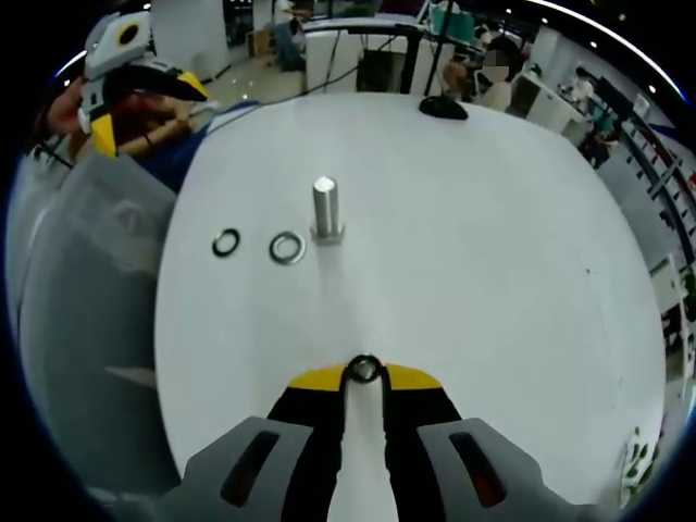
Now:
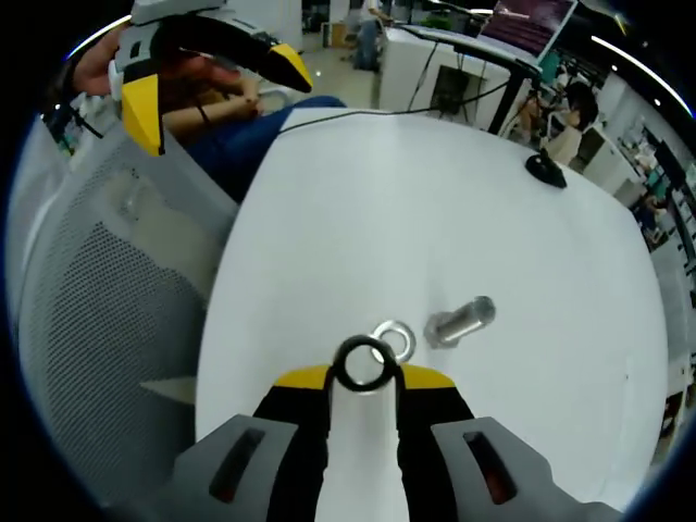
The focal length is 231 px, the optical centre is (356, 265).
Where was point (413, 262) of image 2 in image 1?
[305, 192]
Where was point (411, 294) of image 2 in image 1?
[304, 213]
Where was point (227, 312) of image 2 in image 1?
[175, 264]
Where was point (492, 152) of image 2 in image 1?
[387, 106]
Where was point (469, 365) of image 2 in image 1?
[364, 257]
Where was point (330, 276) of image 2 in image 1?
[242, 217]
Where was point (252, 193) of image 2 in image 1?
[188, 182]
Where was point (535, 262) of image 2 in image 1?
[428, 174]
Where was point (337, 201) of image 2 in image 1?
[247, 169]
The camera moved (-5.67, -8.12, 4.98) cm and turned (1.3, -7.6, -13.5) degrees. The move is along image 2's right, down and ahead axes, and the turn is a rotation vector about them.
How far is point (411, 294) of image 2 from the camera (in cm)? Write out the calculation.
In image 1: (304, 213)
Lens distortion: small
Without the rotation = (304, 213) rotated by (-1.3, 7.6, 13.5) degrees = (348, 212)
Shift in y = 212 - 294 = -82 px
Pixels from centre = 212 - 265 = -53 px
Depth = (focal length * move down - pixels from centre * move ahead) / shift = (231 * (-8.12) - (-53) * 4.98) / (-82) = (-1875.72 - (-263.94)) / (-82) = -1611.78 / (-82) = 19.7 cm
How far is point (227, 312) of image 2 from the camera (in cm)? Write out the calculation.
In image 1: (175, 264)
Lens distortion: too large to triangulate
Depth ≈ 17.6 cm
